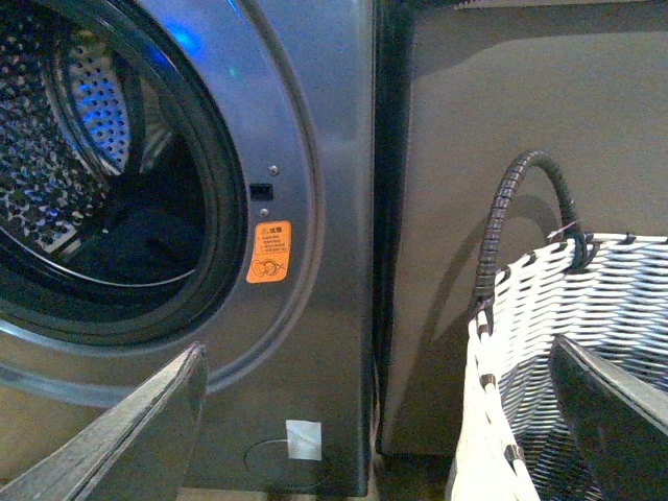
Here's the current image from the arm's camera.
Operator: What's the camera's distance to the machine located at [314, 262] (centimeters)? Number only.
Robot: 35.2
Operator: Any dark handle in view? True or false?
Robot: true
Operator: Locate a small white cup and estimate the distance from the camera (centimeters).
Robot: not found
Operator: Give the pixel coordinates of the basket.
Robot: [534, 329]
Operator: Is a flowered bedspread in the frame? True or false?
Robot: false
